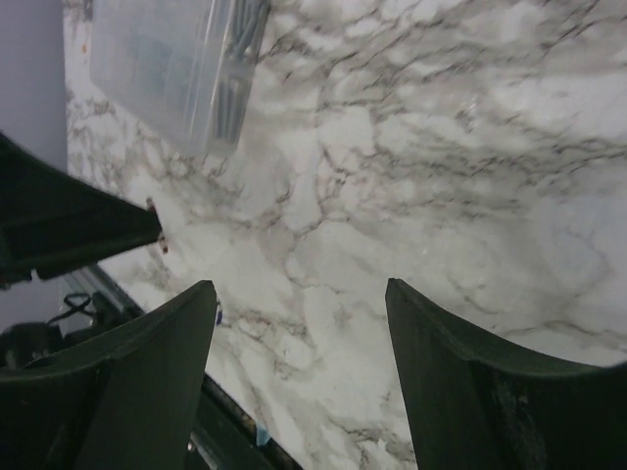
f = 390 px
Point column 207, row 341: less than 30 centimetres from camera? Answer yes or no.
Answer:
Yes.
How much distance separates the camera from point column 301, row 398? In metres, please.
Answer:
0.294
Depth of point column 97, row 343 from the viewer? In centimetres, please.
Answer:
8.8
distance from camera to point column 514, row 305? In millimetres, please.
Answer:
182
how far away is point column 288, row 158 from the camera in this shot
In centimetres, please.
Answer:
27.2
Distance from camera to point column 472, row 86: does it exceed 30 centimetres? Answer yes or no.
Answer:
No.
